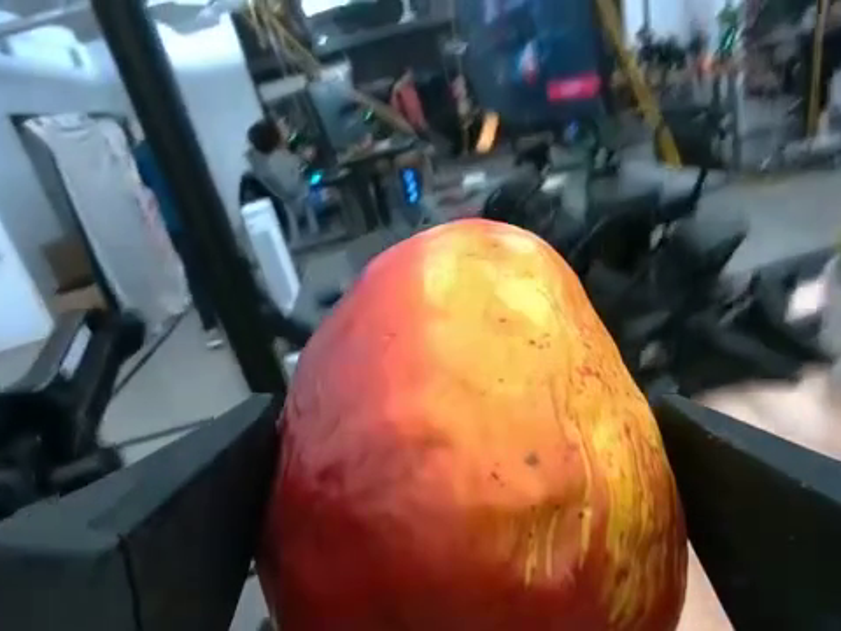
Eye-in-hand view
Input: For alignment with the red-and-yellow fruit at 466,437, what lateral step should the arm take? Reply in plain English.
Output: Approximately 0.4 cm to the left.
